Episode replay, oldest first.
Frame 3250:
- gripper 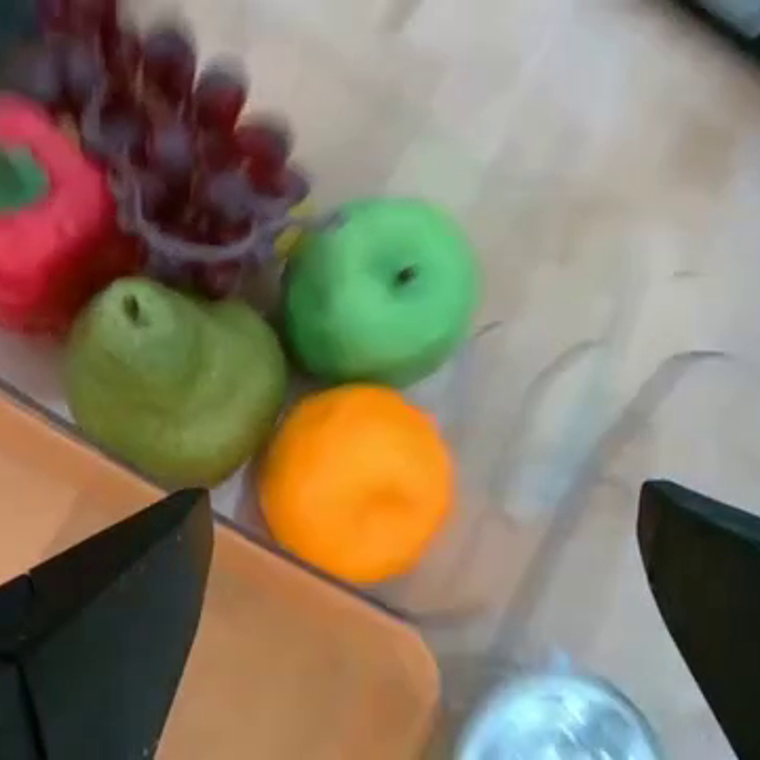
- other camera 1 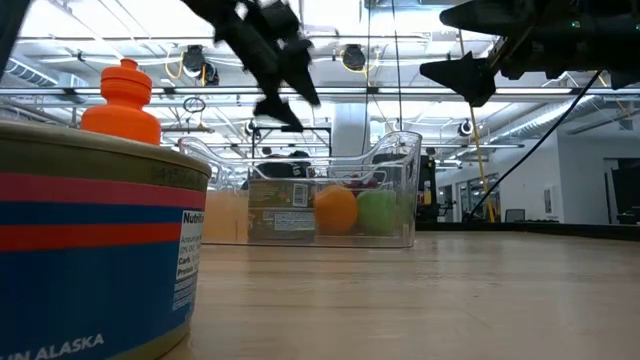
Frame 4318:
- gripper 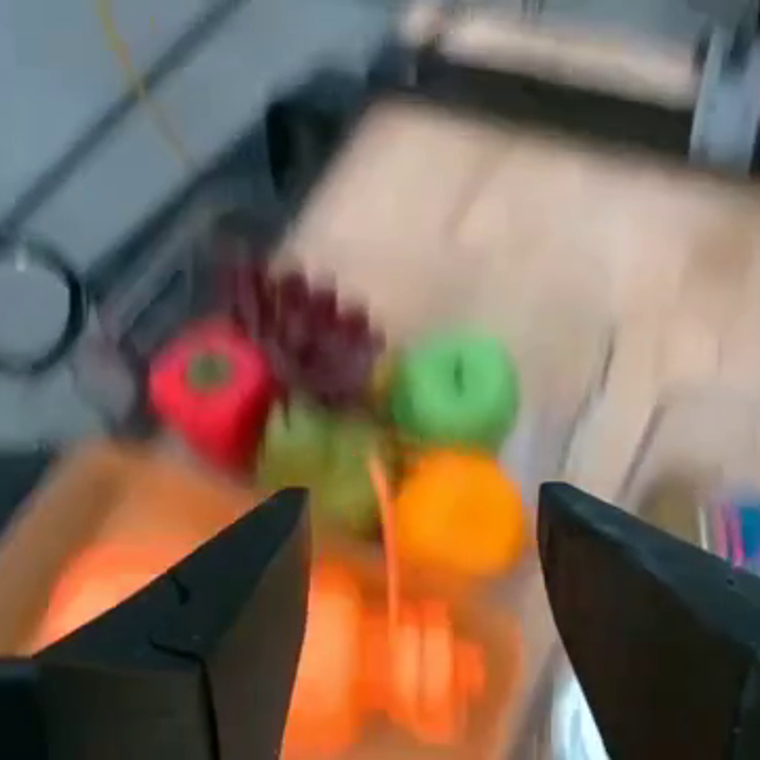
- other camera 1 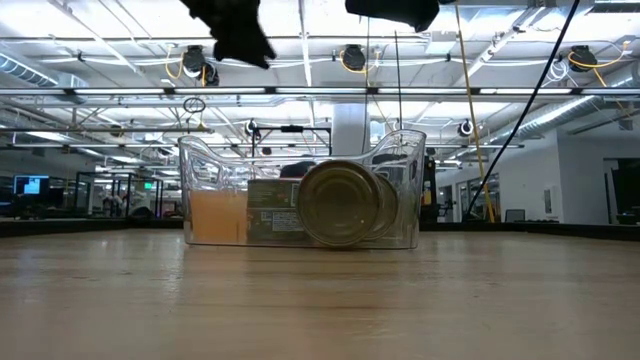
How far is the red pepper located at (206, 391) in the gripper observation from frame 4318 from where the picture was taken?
It's about 36.0 cm away.
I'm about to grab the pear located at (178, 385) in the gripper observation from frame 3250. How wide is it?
It measures about 7.1 cm.
